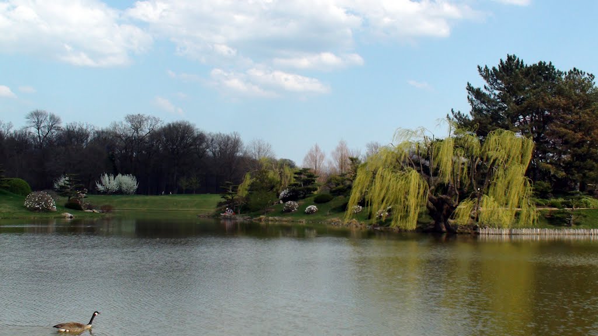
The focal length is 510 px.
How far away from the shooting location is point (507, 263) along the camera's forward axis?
23.1 meters

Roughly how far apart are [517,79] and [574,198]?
15210 millimetres

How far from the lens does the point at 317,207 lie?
54.1m

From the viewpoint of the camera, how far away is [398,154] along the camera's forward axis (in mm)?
38656

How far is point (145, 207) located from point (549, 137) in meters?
56.4

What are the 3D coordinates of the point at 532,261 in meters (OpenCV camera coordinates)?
(11.03, 4.40, 24.02)

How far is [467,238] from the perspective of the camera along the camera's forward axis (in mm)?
34000

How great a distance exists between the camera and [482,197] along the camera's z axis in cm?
3619

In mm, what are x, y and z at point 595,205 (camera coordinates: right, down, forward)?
(24758, 3092, 42344)

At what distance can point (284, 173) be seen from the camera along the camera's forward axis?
6500 centimetres

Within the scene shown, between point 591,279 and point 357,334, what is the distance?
486 inches

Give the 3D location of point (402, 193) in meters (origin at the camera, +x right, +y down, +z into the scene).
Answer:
(7.40, 1.81, 36.28)

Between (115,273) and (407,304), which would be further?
(115,273)

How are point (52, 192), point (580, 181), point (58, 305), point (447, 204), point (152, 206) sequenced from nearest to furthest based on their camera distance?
point (58, 305) < point (447, 204) < point (580, 181) < point (52, 192) < point (152, 206)

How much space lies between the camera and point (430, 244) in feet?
101

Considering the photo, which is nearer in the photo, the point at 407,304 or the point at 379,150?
the point at 407,304

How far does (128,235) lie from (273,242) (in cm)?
1025

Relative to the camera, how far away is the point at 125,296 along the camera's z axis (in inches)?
621

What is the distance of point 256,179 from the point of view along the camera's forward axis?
58.6 meters

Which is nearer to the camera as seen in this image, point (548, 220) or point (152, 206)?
point (548, 220)

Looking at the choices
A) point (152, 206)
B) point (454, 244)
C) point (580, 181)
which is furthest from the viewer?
point (152, 206)

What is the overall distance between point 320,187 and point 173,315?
52.5 meters

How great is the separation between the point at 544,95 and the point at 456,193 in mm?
18566
